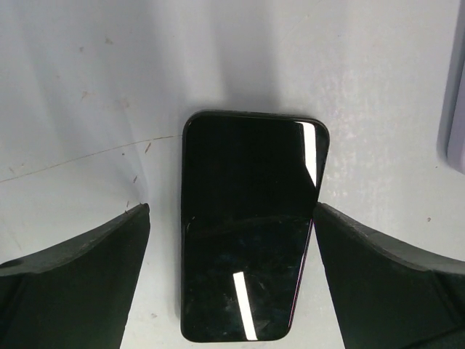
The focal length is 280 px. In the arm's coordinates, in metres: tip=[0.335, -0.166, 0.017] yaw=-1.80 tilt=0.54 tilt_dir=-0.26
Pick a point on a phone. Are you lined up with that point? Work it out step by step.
Phone: pixel (254, 165)
Where the gripper would land: (229, 206)
Offset right in the picture ~ 0.013 m
Offset up in the picture ~ 0.024 m
Picture right, in the arm's axes = (cos(yaw), sin(yaw)) = (cos(-1.80), sin(-1.80)) = (-0.227, -0.974)
Picture up, in the arm's axes = (-sin(yaw), cos(yaw)) = (0.974, -0.227)
Move = offset right * picture right + offset up * picture up = 0.013 * (-0.227, -0.974) + 0.024 * (0.974, -0.227) = (0.020, -0.018) m
Goal = tip + move = (0.335, -0.166) + (0.020, -0.018) = (0.355, -0.184) m
Distance to move = sqrt(0.020**2 + (-0.018)**2) = 0.027 m
Lined up (within 0.02 m)? 0.027 >= 0.02, so no
